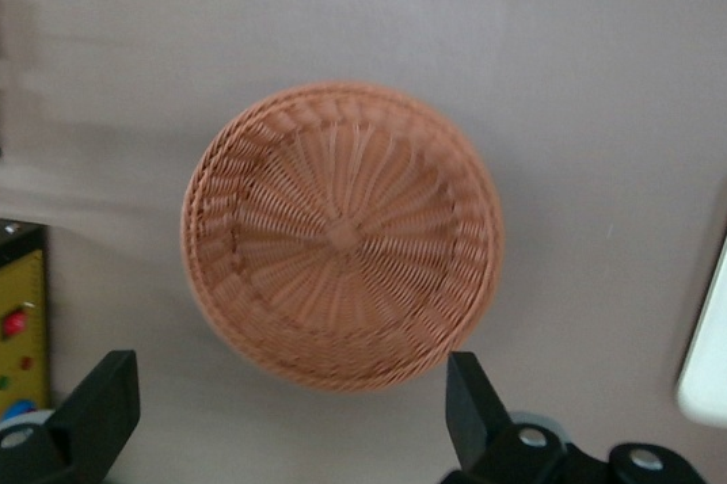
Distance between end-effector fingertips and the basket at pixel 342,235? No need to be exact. approximately 35 centimetres
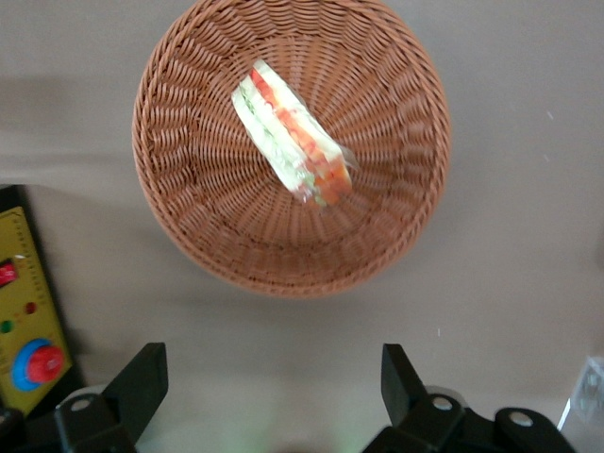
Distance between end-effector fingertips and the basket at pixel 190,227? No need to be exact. approximately 25 centimetres
